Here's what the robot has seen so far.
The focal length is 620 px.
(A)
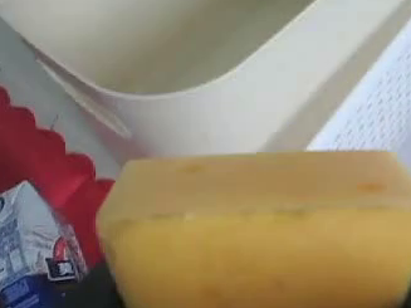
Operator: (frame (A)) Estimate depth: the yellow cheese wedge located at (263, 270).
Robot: 3.3 inches.
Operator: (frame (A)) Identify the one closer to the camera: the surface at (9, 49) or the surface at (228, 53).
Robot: The surface at (228, 53).
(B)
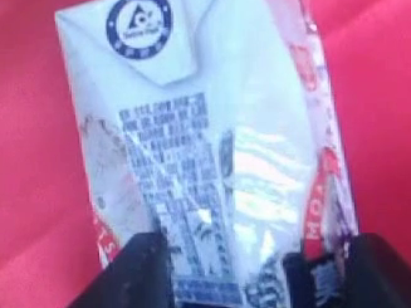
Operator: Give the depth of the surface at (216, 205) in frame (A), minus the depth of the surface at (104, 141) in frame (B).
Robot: -1.3 inches.
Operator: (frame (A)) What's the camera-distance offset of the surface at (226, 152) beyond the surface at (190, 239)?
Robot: 9.2 inches.
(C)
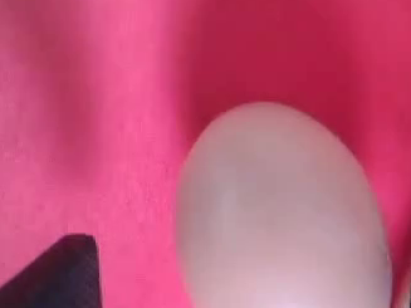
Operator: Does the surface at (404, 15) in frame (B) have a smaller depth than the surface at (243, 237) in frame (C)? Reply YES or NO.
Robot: NO.
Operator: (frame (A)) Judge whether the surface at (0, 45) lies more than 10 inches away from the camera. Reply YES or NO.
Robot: YES.
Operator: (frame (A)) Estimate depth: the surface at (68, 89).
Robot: 12.8 inches.
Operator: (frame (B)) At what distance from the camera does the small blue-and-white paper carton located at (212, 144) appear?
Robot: 4.1 inches.
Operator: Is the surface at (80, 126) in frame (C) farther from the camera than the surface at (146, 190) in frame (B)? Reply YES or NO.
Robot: YES.
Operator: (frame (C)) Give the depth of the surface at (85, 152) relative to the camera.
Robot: 5.7 inches.
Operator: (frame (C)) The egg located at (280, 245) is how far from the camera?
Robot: 4.4 inches.
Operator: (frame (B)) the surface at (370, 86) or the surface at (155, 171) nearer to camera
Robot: The surface at (155, 171).
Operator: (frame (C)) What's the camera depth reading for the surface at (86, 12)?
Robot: 5.4 inches.
